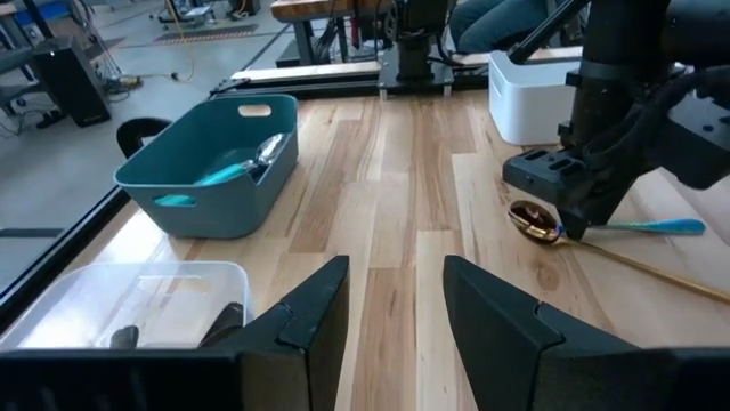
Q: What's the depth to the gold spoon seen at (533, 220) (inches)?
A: Roughly 13.7 inches from the viewpoint.
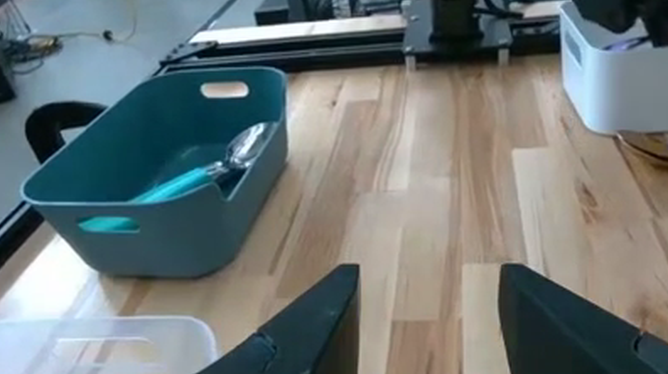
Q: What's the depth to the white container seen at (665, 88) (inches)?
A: Roughly 17.2 inches from the viewpoint.
